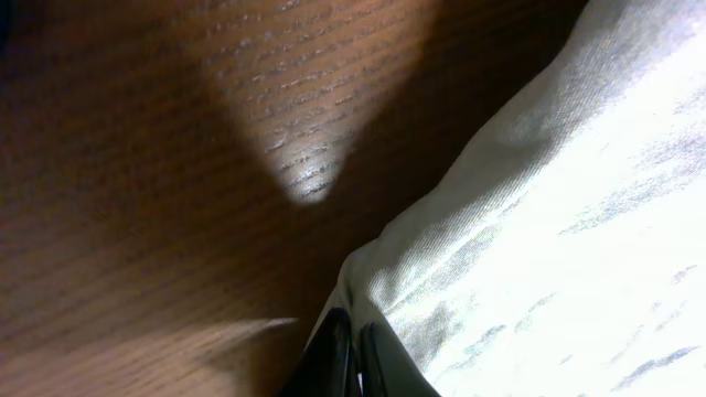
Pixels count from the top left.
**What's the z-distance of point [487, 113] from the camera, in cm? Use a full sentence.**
Relative to the camera, point [487, 113] sits at a depth of 9.9 centimetres.

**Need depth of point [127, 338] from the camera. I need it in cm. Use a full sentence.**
Relative to the camera, point [127, 338] sits at a depth of 8.5 centimetres.

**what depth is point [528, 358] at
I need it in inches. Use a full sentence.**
Relative to the camera, point [528, 358] sits at a depth of 5.0 inches.

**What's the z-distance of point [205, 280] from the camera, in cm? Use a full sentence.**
The range from the camera to point [205, 280] is 8.7 centimetres.

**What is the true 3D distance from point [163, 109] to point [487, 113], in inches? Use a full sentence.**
Point [487, 113] lies at a distance from point [163, 109] of about 3.1 inches.

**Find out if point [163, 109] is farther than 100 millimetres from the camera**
No

